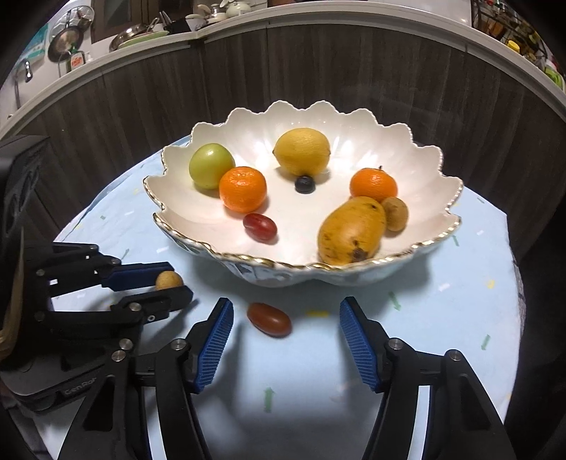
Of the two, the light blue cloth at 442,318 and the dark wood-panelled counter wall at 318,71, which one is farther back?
The dark wood-panelled counter wall.
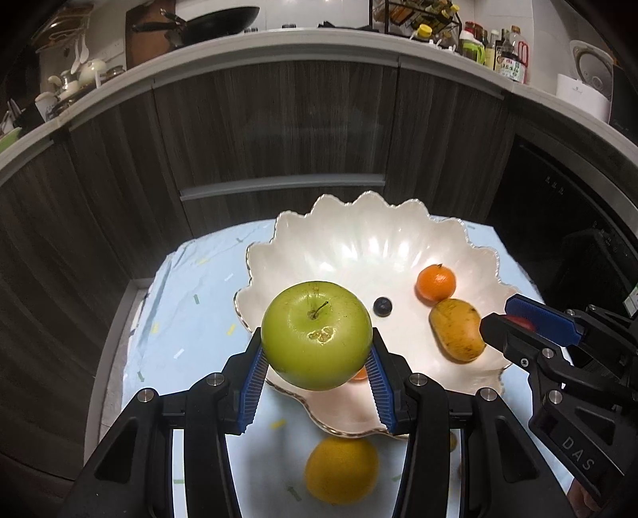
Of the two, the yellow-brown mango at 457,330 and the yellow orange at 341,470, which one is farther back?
The yellow-brown mango.
